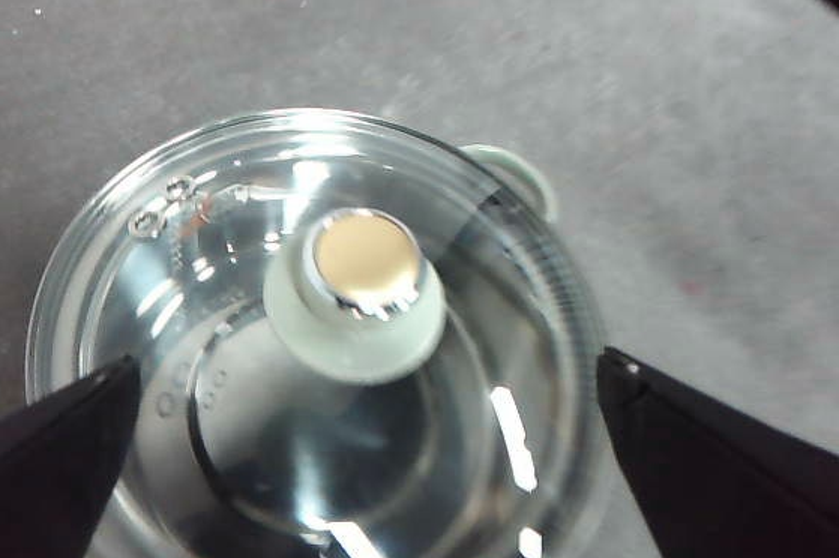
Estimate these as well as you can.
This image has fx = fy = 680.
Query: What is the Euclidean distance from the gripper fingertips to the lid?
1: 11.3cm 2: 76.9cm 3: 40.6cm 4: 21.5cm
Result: 1: 11.3cm
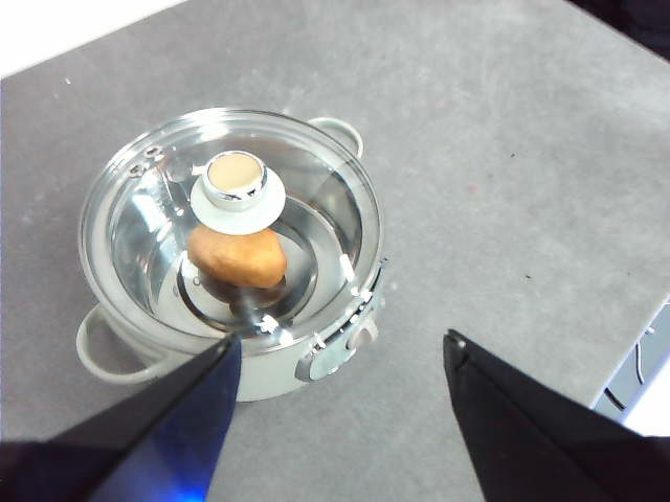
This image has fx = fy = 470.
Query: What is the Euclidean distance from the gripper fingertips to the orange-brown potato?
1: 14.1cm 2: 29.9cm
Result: 2: 29.9cm
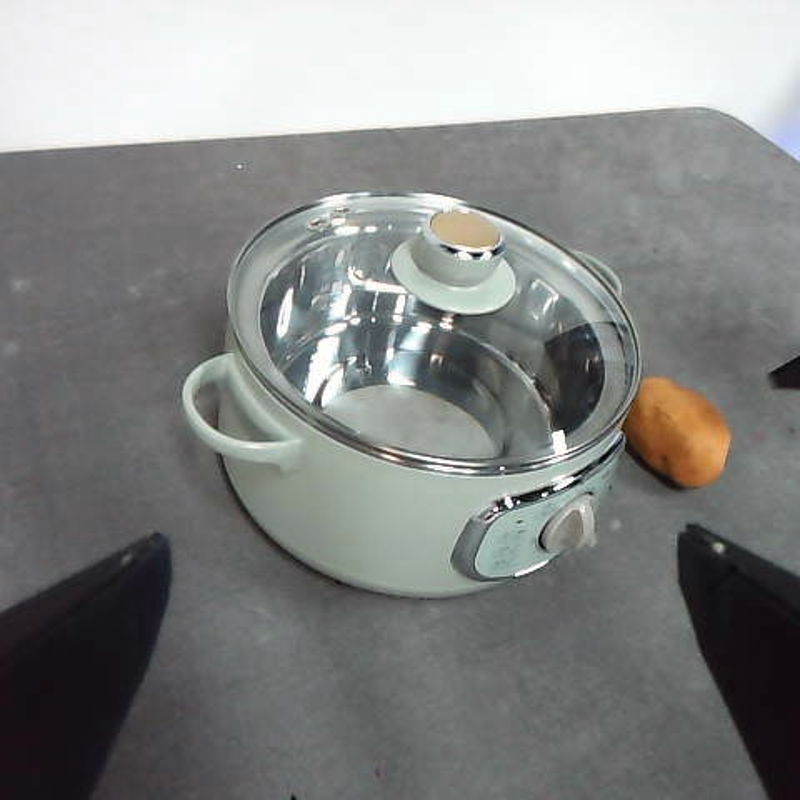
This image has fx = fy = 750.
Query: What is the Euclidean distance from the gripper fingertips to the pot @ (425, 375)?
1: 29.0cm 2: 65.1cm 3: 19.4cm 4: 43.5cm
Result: 4: 43.5cm
